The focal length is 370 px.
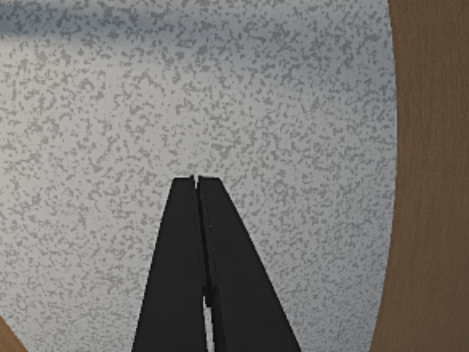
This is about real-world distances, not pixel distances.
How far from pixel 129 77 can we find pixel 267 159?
245mm

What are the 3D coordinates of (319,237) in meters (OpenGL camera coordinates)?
(0.161, -0.117, -0.679)

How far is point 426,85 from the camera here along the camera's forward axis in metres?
1.55

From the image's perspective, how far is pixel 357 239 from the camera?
712 mm

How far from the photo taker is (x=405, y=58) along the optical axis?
145.7 centimetres

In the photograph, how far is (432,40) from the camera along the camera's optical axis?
1462 mm

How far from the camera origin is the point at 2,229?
51.0cm

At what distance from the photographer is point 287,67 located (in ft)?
1.68

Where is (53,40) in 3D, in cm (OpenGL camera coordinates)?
(-23.0, 17.3, -40.9)

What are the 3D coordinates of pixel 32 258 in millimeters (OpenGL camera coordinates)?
(-332, -151, -548)

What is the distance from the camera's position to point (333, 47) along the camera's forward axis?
519mm

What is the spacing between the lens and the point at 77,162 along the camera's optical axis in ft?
1.62

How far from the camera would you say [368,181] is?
2.140 ft
